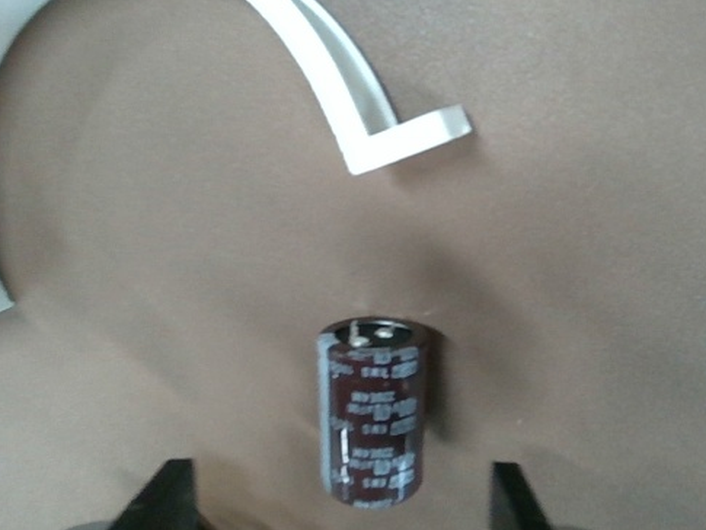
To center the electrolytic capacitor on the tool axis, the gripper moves 10mm right and 31mm up.
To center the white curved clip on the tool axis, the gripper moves 94mm left and 144mm up.
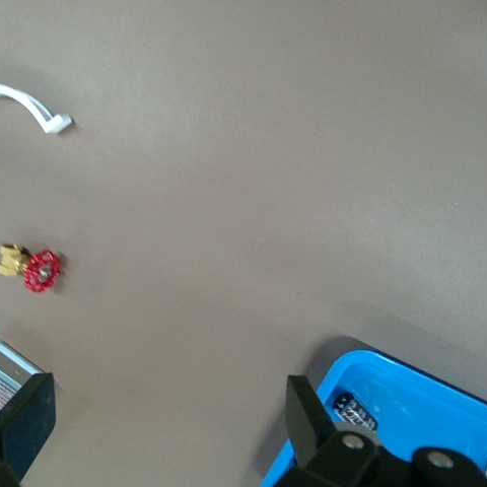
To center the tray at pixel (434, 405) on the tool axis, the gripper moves 296mm right and 151mm down.
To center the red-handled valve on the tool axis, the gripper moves 173mm left and 11mm up.
